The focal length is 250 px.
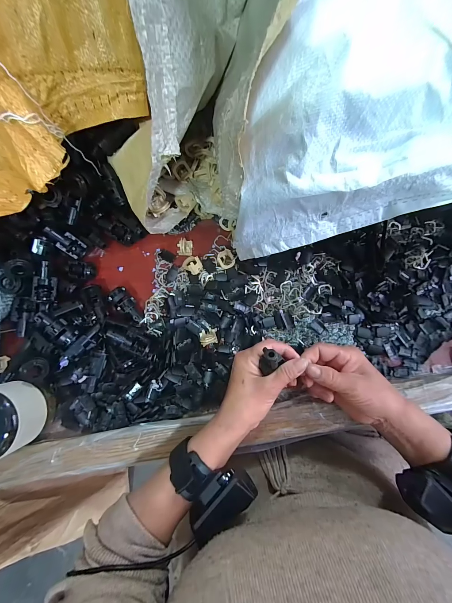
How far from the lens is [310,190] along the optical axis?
23.4cm

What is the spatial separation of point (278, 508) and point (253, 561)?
11.1 cm

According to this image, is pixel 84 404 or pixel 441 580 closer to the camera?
pixel 441 580

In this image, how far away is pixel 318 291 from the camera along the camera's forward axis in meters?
0.333

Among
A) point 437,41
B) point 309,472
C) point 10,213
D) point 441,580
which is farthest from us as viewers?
point 309,472

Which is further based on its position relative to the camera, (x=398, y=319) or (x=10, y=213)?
(x=398, y=319)

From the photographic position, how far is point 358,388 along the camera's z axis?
9.89 inches

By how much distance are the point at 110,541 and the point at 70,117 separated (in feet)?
1.439

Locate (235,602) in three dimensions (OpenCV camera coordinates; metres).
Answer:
(0.007, 0.199, 0.164)

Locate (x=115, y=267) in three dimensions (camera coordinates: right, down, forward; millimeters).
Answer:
(-158, -48, 354)

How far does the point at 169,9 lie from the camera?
15.9cm

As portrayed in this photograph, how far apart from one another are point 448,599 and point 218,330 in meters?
0.276

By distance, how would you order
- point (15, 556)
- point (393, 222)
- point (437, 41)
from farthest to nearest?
point (15, 556) → point (393, 222) → point (437, 41)

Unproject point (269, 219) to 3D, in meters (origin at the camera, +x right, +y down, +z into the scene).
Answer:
(0.047, -0.090, 0.272)

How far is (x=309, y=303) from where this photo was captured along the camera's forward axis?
32.9 centimetres

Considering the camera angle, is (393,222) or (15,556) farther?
(15,556)

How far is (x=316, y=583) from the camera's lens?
0.538 feet

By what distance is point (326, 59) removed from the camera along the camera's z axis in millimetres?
204

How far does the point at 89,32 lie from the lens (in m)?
0.237

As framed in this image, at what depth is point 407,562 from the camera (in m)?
0.166

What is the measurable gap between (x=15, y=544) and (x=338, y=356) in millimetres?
782

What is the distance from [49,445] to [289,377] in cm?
31.1

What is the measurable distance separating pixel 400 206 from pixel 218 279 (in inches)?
8.57
